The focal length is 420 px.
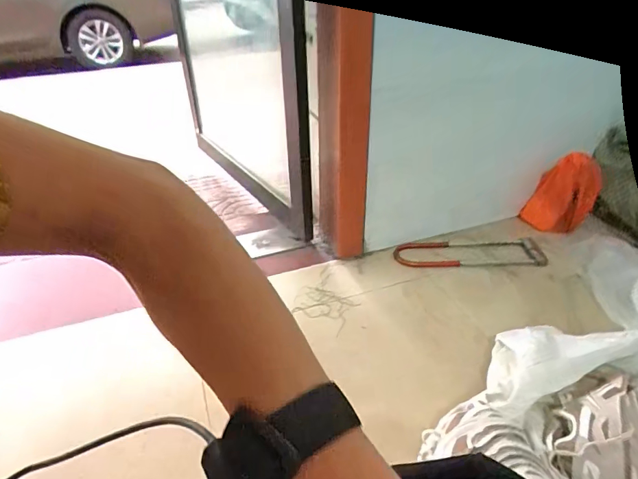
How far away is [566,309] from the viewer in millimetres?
1034

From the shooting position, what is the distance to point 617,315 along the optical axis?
0.95 m

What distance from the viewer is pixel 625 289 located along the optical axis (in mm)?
956

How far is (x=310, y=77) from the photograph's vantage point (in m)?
0.96

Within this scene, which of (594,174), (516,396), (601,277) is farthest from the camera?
(594,174)

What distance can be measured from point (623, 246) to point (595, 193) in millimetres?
194

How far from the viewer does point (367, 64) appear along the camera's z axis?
0.92m

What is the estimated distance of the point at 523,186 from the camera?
1.29 metres

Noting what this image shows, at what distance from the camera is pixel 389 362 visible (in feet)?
2.83

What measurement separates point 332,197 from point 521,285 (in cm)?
57.1

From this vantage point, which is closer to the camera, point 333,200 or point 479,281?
point 479,281

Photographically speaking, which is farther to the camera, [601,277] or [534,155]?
[534,155]

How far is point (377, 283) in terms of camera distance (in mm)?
1070

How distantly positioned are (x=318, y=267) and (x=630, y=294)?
0.73 m

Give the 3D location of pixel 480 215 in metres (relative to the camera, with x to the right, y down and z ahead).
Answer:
(0.514, -0.075, 1.334)

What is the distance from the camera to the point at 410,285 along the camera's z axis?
1.05 m

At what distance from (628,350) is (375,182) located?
664mm

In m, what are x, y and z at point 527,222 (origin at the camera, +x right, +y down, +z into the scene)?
(0.643, -0.054, 1.290)

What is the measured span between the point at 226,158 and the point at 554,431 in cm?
136.7

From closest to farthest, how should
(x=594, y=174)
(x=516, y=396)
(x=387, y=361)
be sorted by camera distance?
(x=516, y=396)
(x=387, y=361)
(x=594, y=174)

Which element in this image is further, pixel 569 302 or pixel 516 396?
pixel 569 302

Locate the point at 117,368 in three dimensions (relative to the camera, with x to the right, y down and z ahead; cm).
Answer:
(-45.2, 29.0, 94.1)

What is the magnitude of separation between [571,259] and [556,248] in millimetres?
67
